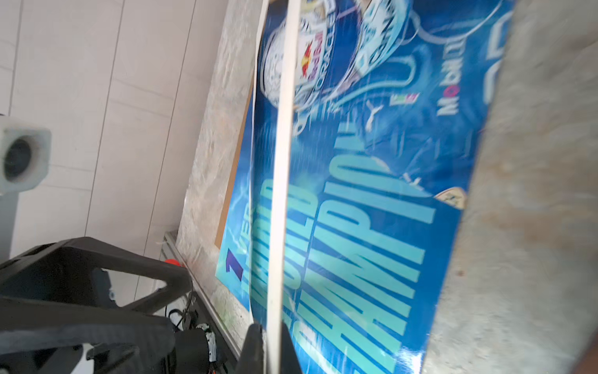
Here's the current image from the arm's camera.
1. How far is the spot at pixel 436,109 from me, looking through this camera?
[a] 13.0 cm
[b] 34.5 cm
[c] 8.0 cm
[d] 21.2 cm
d
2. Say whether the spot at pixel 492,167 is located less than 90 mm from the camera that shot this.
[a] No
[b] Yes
a
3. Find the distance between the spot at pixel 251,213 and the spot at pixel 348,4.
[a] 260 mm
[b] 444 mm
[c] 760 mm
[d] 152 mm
a
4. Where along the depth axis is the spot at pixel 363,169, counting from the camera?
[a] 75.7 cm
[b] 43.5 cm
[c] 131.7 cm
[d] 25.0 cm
d
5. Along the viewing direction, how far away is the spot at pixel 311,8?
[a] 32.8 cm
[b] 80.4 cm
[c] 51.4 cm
a
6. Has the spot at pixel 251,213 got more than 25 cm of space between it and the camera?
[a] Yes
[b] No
a
